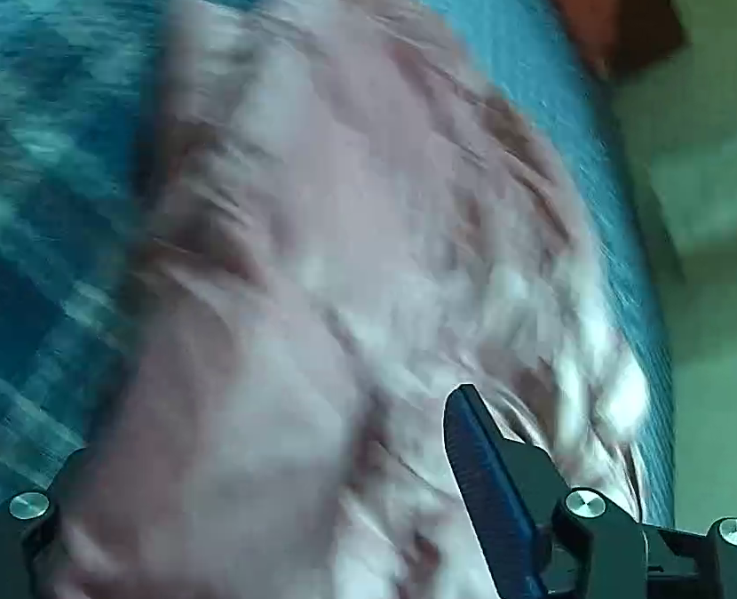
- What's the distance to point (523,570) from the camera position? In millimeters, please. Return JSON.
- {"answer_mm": 74}
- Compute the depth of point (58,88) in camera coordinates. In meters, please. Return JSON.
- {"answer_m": 0.110}
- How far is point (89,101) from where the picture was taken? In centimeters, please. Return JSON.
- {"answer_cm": 11.7}
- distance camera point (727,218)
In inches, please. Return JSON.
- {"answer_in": 36.0}
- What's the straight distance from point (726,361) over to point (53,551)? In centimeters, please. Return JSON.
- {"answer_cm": 126.9}
